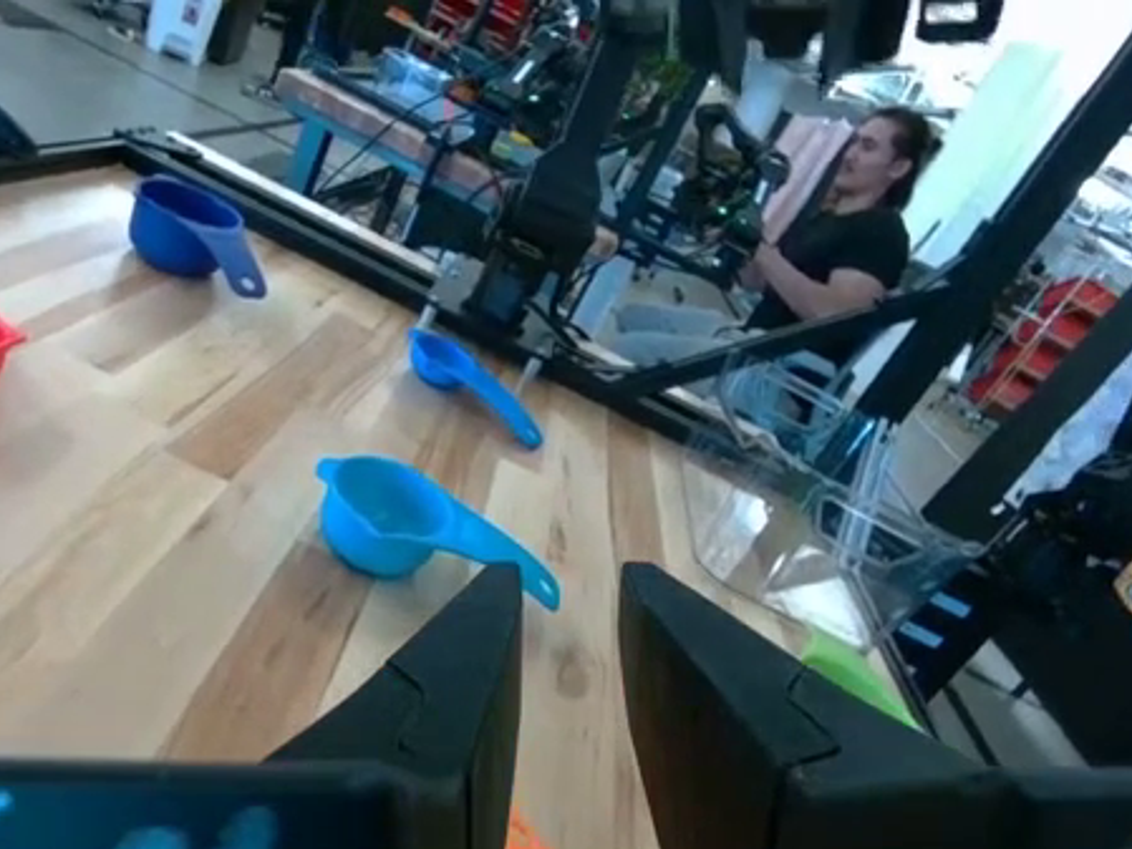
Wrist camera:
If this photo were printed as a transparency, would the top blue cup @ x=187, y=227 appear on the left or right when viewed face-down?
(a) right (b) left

a

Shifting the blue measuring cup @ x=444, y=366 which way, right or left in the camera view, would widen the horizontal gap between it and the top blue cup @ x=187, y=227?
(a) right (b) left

a

